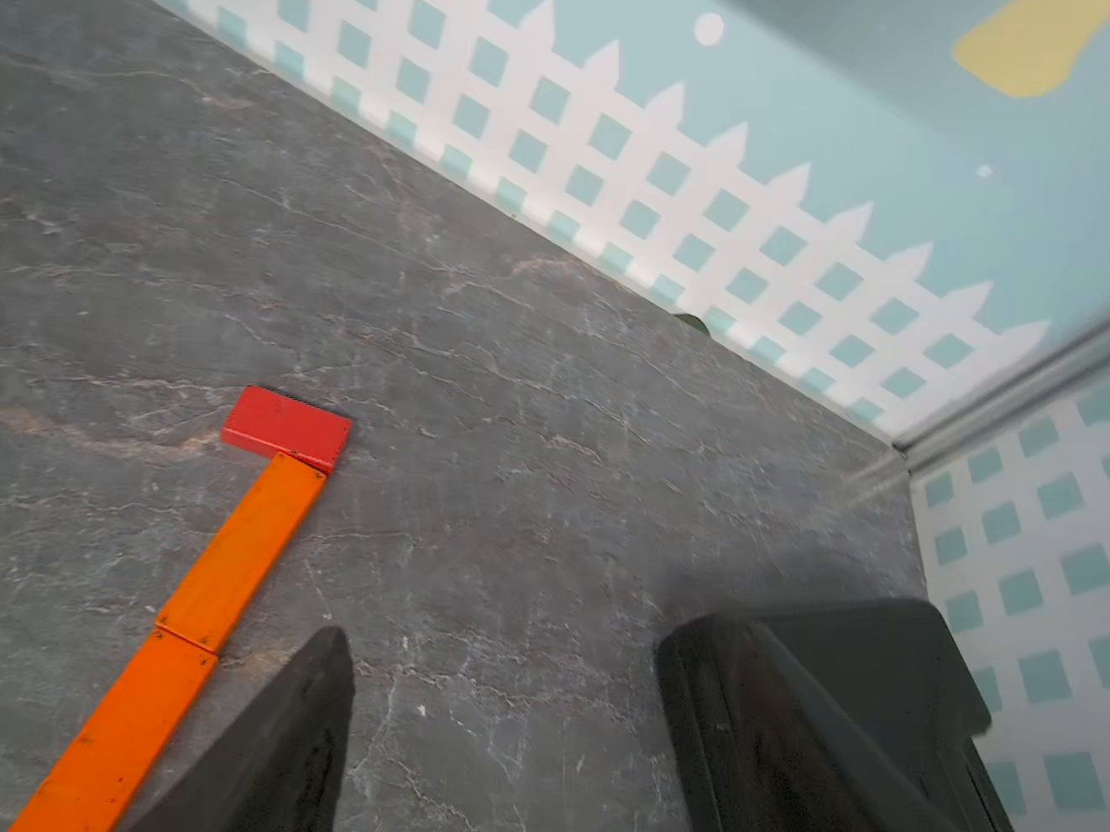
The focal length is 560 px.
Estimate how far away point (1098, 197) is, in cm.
42.0
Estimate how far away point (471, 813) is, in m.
0.263
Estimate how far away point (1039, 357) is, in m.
0.497
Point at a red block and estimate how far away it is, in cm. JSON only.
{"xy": [287, 427], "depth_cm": 32.0}
